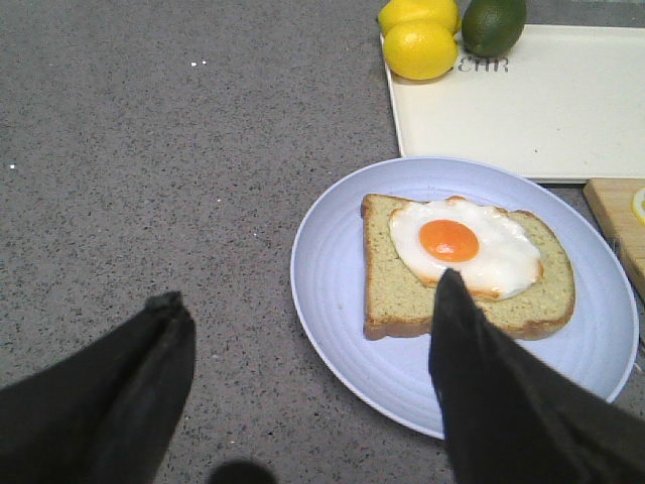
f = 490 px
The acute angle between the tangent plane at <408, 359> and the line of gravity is 90°.
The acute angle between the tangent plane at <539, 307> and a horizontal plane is 3°.
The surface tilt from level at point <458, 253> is 9°.
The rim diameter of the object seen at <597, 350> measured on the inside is 20.9 centimeters.
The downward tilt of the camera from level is 51°.
